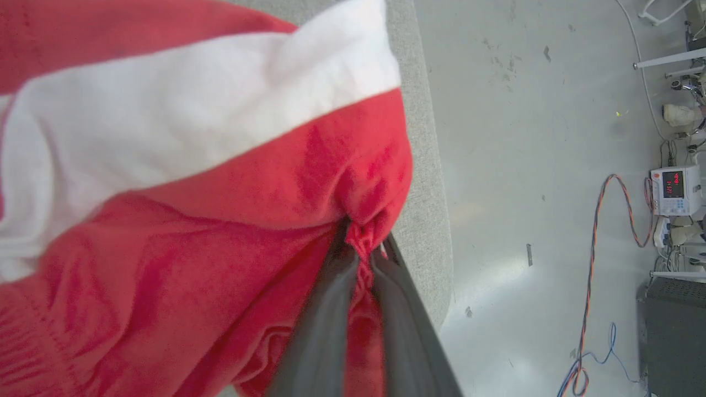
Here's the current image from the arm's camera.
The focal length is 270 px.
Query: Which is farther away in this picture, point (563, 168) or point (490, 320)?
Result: Point (563, 168), by depth.
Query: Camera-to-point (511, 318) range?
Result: Estimated at 0.463 meters.
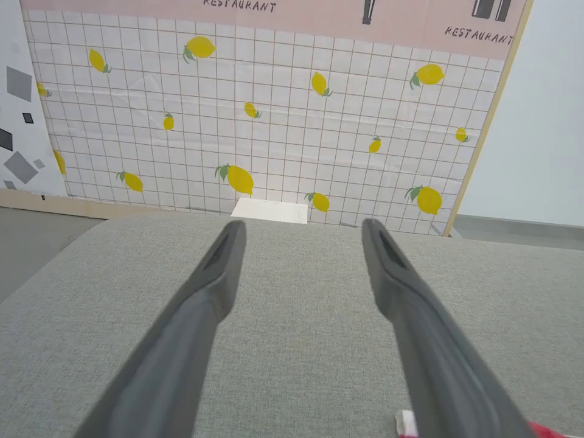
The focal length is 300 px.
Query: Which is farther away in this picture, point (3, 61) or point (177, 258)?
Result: Point (3, 61), by depth.
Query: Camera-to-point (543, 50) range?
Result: Estimated at 0.796 meters.
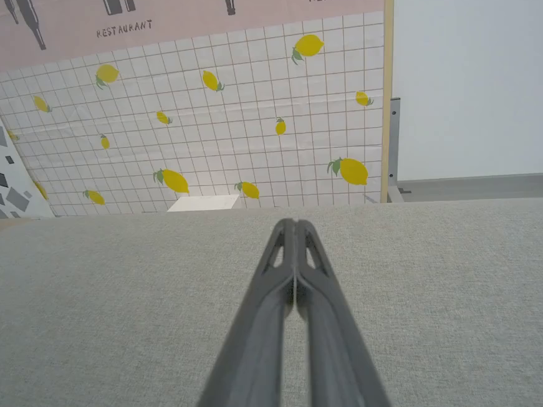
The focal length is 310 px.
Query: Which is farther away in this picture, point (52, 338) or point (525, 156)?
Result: Point (525, 156), by depth.
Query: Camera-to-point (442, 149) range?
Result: Estimated at 0.924 meters.
